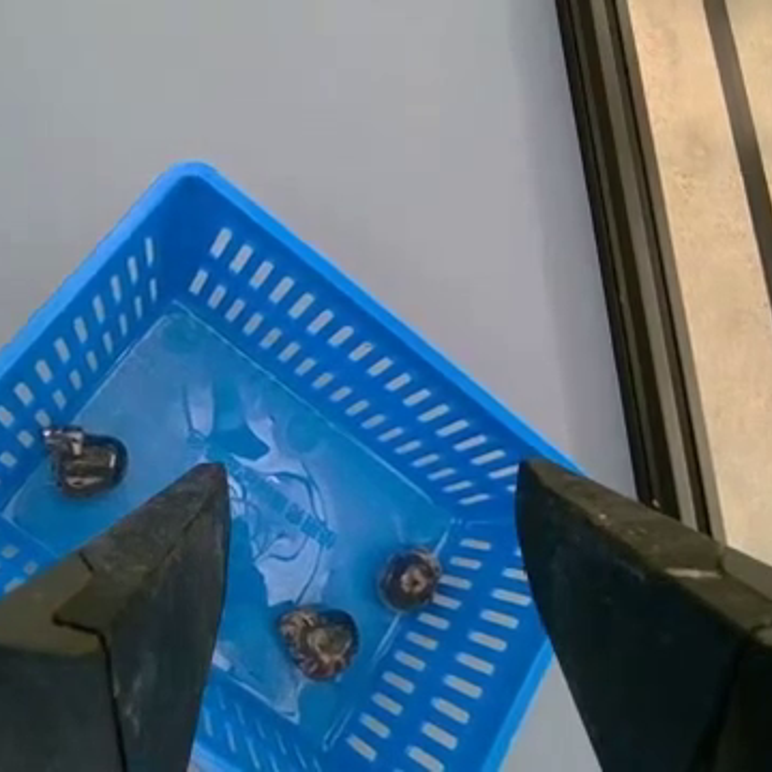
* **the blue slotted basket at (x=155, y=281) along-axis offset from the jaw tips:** 10.2 cm
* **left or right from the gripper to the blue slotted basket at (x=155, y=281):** left
